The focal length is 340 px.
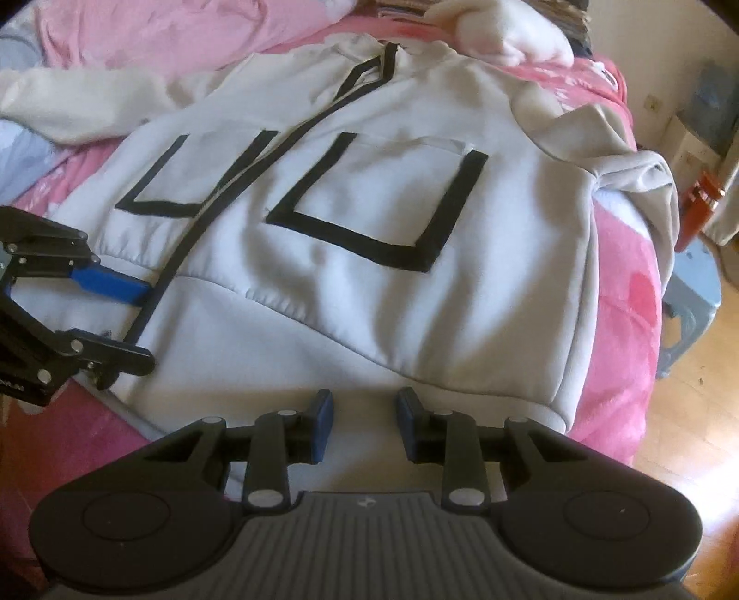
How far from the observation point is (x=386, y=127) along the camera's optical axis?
0.261m

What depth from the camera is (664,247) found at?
235 millimetres

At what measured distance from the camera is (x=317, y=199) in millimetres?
215

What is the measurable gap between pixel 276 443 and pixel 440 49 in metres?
0.524

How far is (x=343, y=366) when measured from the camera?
0.523 feet

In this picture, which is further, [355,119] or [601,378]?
[355,119]

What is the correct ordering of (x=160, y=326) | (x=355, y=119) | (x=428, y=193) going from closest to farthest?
(x=160, y=326), (x=428, y=193), (x=355, y=119)

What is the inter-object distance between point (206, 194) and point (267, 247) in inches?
3.94

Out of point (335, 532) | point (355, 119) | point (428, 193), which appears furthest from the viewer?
point (355, 119)

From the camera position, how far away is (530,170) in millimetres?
221

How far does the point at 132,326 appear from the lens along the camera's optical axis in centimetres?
17.7

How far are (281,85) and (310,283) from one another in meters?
0.328

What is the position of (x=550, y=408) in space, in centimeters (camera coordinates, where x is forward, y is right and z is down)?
(14.3, 8.5, 4.2)

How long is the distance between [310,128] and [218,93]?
0.643 ft

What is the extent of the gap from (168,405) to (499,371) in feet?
0.547

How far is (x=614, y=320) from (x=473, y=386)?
0.380ft

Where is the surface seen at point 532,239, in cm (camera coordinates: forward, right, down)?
(19.0, 9.8, -4.8)

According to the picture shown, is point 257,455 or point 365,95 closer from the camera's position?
point 257,455

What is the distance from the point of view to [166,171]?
0.265 meters

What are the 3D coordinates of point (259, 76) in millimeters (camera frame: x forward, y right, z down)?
(360, -147, -322)

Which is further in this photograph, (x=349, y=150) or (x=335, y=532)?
(x=349, y=150)

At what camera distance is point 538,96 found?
0.961ft

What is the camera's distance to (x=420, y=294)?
0.579 ft
